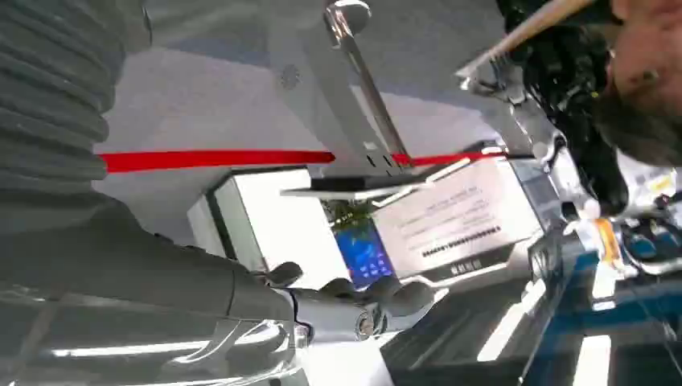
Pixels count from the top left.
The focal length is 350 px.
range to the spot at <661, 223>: 1.21 meters
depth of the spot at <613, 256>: 1.27 meters
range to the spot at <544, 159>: 1.28 meters
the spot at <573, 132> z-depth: 1.30 meters
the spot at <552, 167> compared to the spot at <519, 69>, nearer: the spot at <552, 167>
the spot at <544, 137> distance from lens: 1.32 meters
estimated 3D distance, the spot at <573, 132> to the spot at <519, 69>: 0.37 meters
